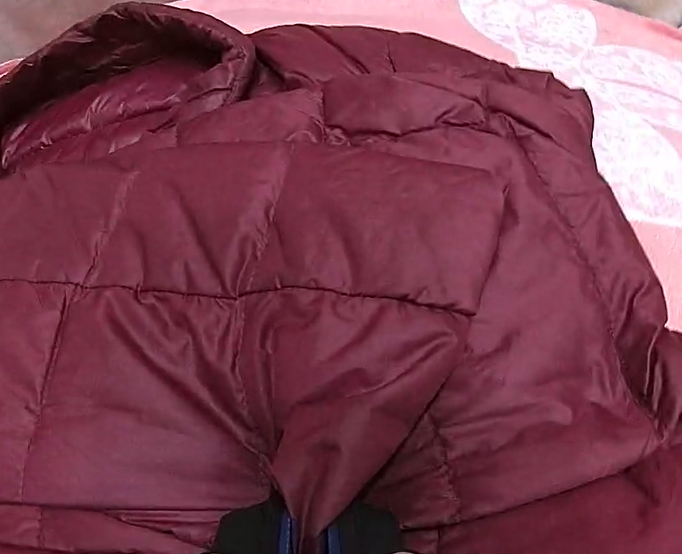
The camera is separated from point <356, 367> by 10.8 cm.
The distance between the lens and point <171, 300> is 12.8 cm.
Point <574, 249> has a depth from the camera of 13.0 cm.
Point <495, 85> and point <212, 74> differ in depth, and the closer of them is point <495, 85>.
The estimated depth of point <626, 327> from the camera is 11.8 cm.
